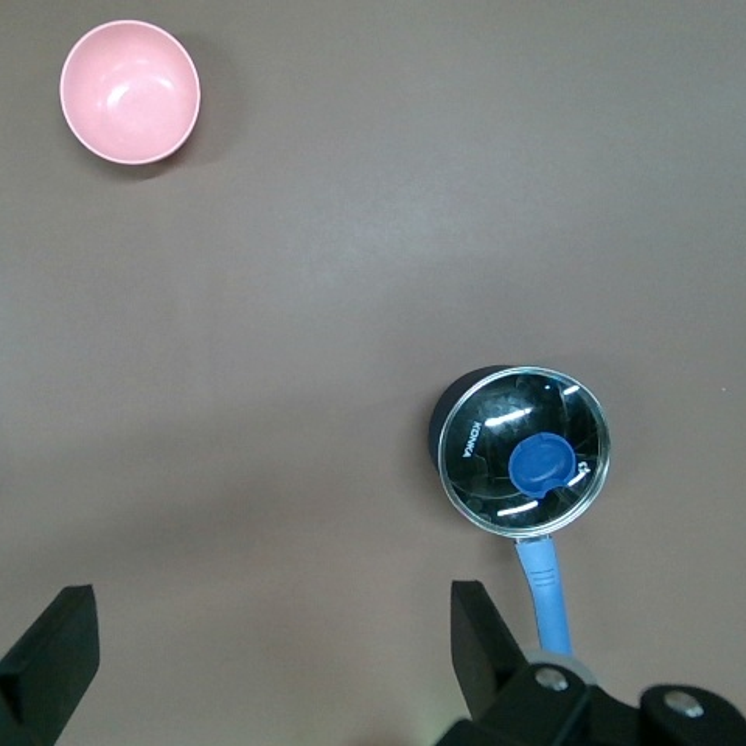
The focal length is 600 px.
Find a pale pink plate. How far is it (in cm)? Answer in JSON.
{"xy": [129, 86], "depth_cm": 62.4}
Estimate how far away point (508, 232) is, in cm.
64.9
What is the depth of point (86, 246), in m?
0.652
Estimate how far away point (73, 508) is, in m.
0.679
